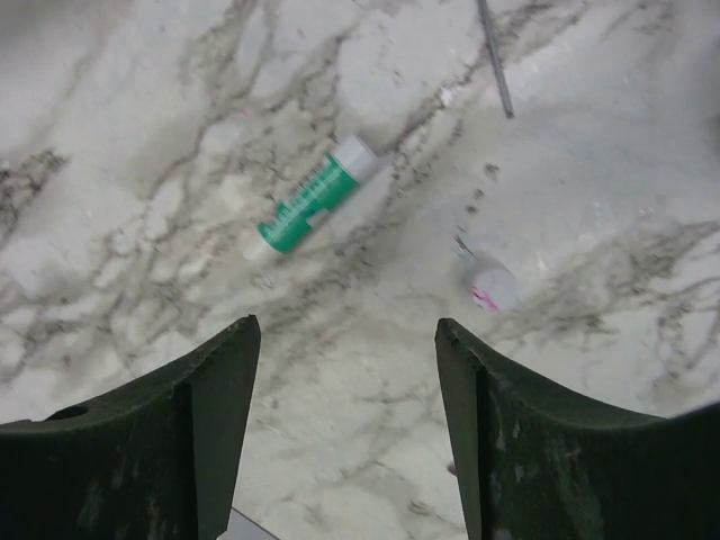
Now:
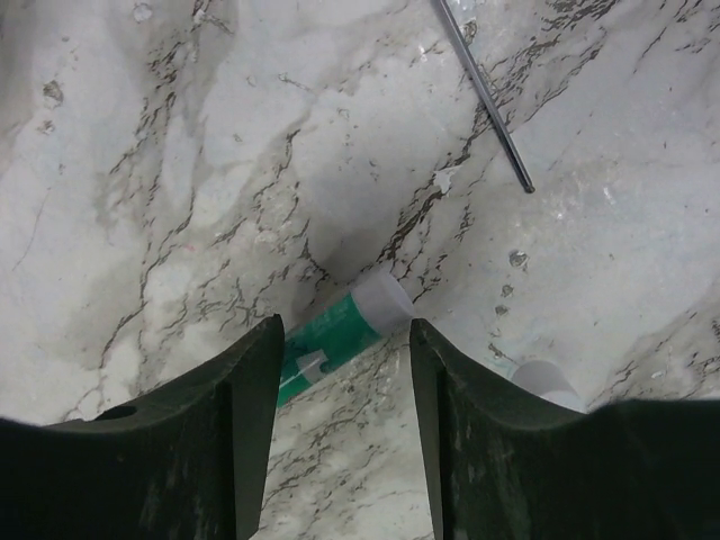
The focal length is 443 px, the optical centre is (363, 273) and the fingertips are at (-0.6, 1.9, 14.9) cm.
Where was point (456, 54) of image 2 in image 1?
[476, 2]
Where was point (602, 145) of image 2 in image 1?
[570, 92]
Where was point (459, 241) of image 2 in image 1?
[449, 147]
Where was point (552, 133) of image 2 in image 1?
[535, 75]
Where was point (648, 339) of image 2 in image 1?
[580, 256]
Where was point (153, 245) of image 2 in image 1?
[216, 105]
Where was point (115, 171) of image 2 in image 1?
[201, 40]
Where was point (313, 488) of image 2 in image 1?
[292, 337]
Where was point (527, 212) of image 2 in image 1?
[504, 134]
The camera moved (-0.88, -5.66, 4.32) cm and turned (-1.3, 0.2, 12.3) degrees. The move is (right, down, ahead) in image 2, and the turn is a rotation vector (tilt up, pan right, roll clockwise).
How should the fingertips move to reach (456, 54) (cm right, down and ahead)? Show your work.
In image 1: (476, 2)
Lens distortion: small
With the camera's turn undone = (476, 2) rotated by (1.3, -0.2, -12.3) degrees = (414, -30)
Parallax in y = -30 - 54 = -84 px
Pixels from centre = -30 - 273 = -303 px
Depth = (focal length · move down - pixels from centre · move ahead) / parallax = (443 · (-5.66) - (-303) · 4.32) / (-84) = (-2507.38 - (-1308.96)) / (-84) = -1198.42 / (-84) = 14.3 cm
Right of the camera = (x - centre x) · depth / focal length = (456 - 363) · 14.3 / 443 = 3.0 cm
Down from the camera = (y - centre y) · depth / focal length = (54 - 273) · 14.3 / 443 = -7.1 cm
Offset = (right, down, depth) - fingertips = (3.0, -7.1, 14.3) - (-0.6, 1.9, 14.9) = (3.6, -9.0, -0.6) cm
If I closed now, would that point be between the fingertips? no
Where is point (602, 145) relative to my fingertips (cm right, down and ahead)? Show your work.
In image 1: (570, 92)
Lens distortion: small
With the camera's turn undone = (570, 92) rotated by (1.3, -0.2, -12.3) degrees = (526, 40)
Parallax in y = 40 - 145 = -105 px
Pixels from centre = 40 - 273 = -233 px
Depth = (focal length · move down - pixels from centre · move ahead) / parallax = (443 · (-5.66) - (-233) · 4.32) / (-105) = (-2507.38 - (-1006.56)) / (-105) = -1500.82 / (-105) = 14.3 cm
Right of the camera = (x - centre x) · depth / focal length = (602 - 363) · 14.3 / 443 = 7.7 cm
Down from the camera = (y - centre y) · depth / focal length = (145 - 273) · 14.3 / 443 = -4.1 cm
Offset = (right, down, depth) - fingertips = (7.7, -4.1, 14.3) - (-0.6, 1.9, 14.9) = (8.3, -6.0, -0.6) cm
If I closed now, would that point be between the fingertips? no
